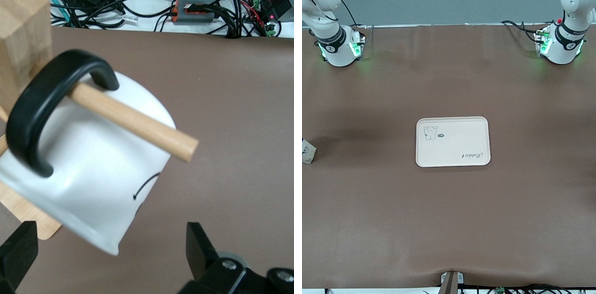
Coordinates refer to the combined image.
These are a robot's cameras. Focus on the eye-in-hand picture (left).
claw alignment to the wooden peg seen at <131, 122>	1.2 centimeters to the right, then 7.5 centimeters up.
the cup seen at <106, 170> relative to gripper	0.0 centimeters to the left, then 5.0 centimeters up, then 3.1 centimeters back.
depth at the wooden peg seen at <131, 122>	10.1 centimeters.
